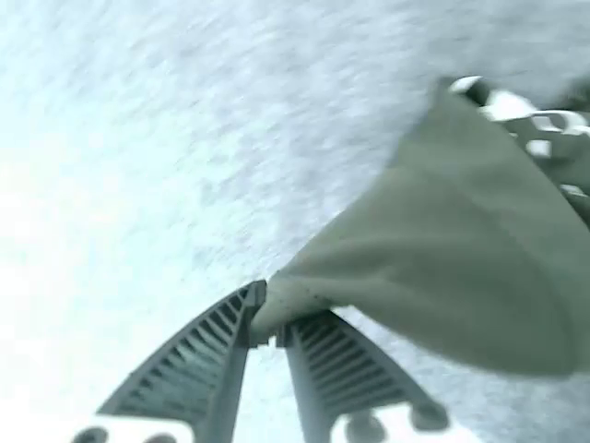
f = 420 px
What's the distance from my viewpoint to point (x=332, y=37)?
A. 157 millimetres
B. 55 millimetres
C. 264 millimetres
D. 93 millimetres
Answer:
C.
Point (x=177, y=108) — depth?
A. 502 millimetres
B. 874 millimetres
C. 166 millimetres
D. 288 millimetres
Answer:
D.
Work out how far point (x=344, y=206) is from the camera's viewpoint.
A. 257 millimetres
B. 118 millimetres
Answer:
A.
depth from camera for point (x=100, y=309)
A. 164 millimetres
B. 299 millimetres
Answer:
B.
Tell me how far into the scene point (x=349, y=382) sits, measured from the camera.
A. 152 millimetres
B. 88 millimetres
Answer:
B.
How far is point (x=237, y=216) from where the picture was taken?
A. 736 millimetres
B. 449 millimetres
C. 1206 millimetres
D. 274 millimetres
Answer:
D.
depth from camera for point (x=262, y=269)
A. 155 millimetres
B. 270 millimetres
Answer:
B.
